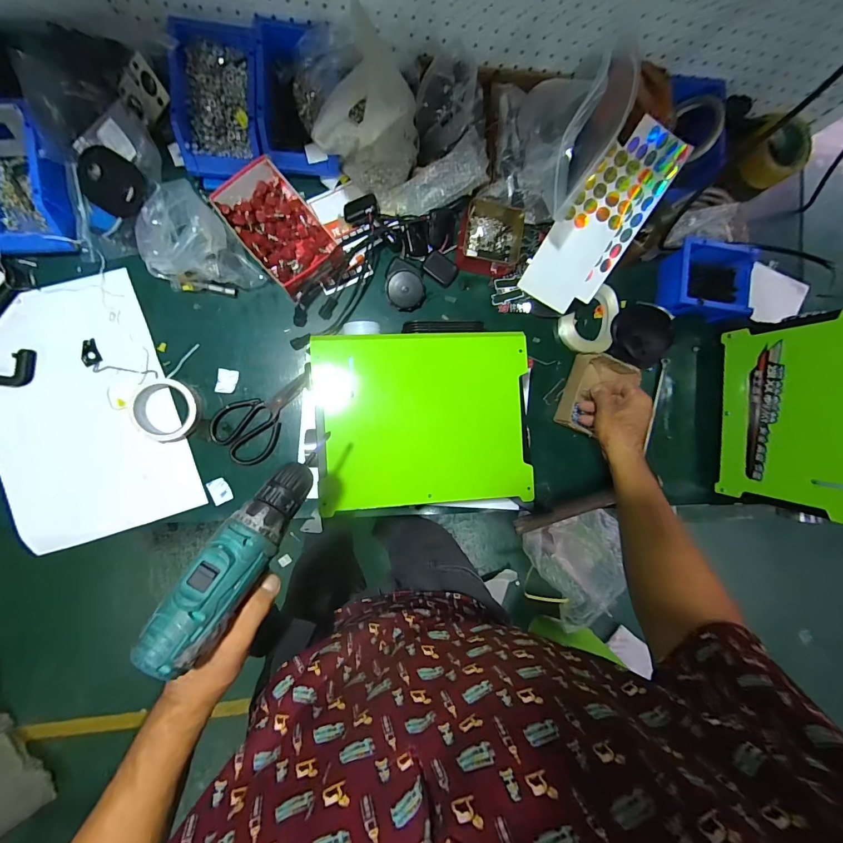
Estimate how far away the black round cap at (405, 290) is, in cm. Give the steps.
Edge pixels: (403, 268), (403, 312)
Physical size ≈ 7.4 cm
Size in pixels = 312 − 268 = 44 px
Focal length ≈ 380 px
Depth = focal length × physical size / size in pixels = 380 × 7.4 / 44 = 63.9 cm
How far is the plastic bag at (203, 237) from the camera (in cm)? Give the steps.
Edge pixels: (161, 183), (255, 288)
Physical size ≈ 20.7 cm
Size in pixels = √((255 − 161)² + (288 − 183)²) = 141 px
Depth = focal length × physical size / size in pixels = 380 × 20.7 / 141 = 55.8 cm
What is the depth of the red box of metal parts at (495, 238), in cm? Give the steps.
Edge pixels: (496, 201), (484, 275)
Physical size ≈ 13.0 cm
Size in pixels = √((496 − 484)² + (275 − 201)²) = 75 px
Depth = focal length × physical size / size in pixels = 380 × 13.0 / 75 = 65.9 cm
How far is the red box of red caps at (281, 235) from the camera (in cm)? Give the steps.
Edge pixels: (231, 177), (316, 277)
Physical size ≈ 20.7 cm
Size in pixels = √((316 − 231)² + (277 − 177)²) = 131 px
Depth = focal length × physical size / size in pixels = 380 × 20.7 / 131 = 60.0 cm
